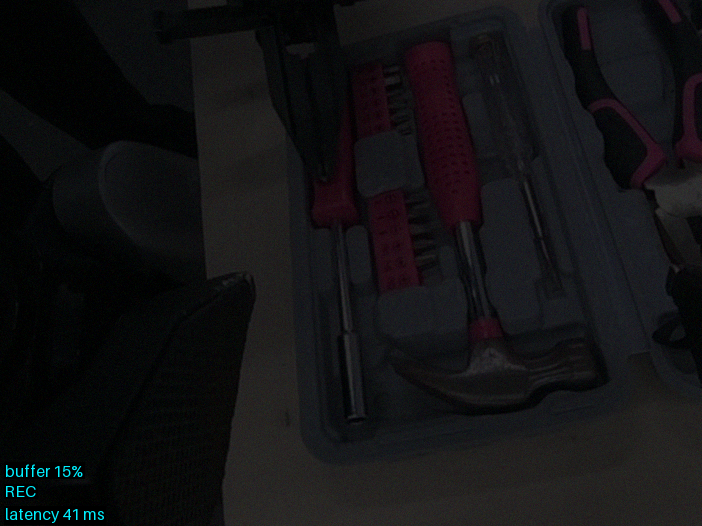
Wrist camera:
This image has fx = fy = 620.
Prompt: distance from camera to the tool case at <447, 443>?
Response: Approx. 9 inches.

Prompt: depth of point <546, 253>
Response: Approx. 9 inches.

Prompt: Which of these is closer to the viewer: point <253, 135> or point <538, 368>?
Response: Point <538, 368>.

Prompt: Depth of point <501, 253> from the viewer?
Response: Approx. 9 inches.

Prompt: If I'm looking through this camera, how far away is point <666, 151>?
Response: Approx. 10 inches.

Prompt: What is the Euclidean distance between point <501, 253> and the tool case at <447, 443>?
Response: Approx. 3 inches.

